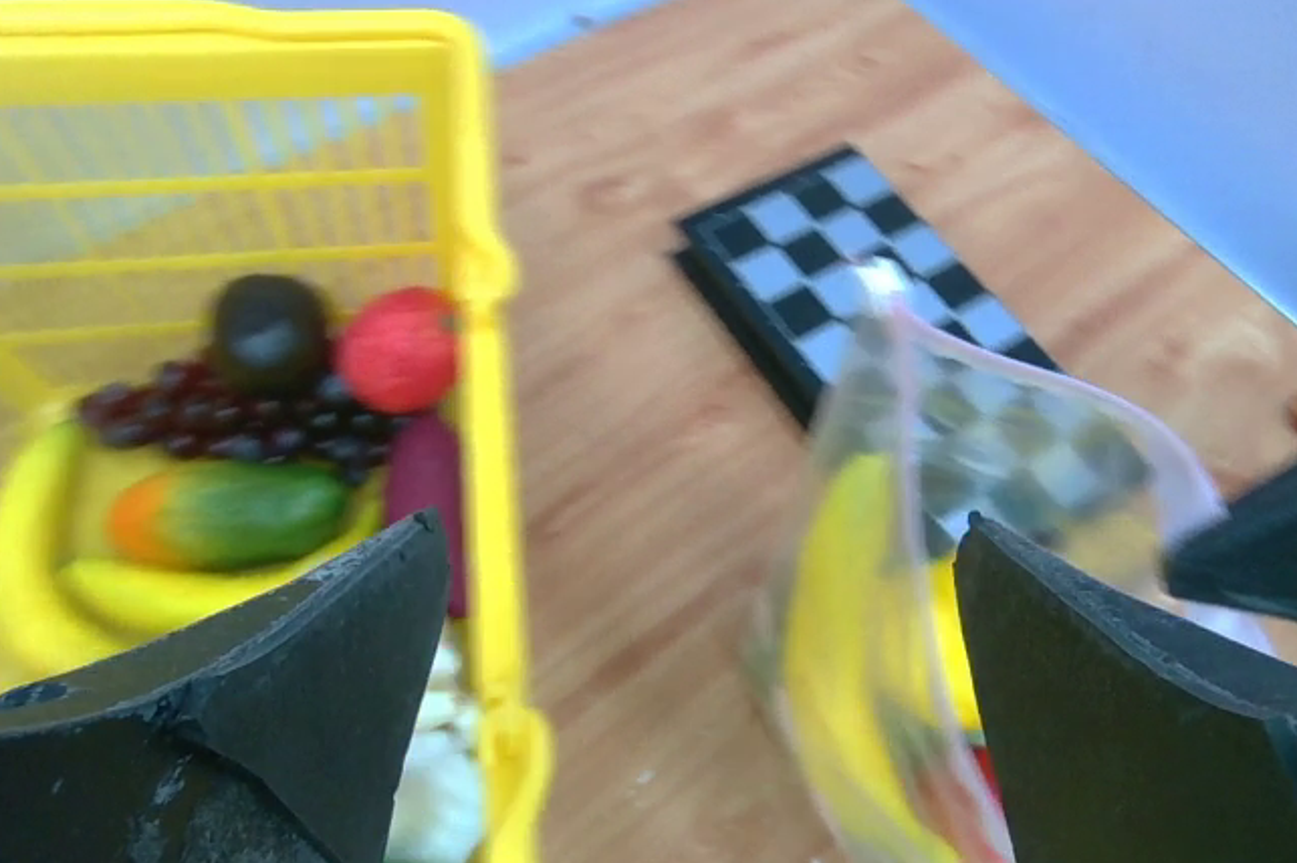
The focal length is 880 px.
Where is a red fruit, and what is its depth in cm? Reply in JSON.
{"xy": [396, 361], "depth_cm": 44.9}
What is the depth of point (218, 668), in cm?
8.1
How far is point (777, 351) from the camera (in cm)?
55.4
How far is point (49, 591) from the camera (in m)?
0.440
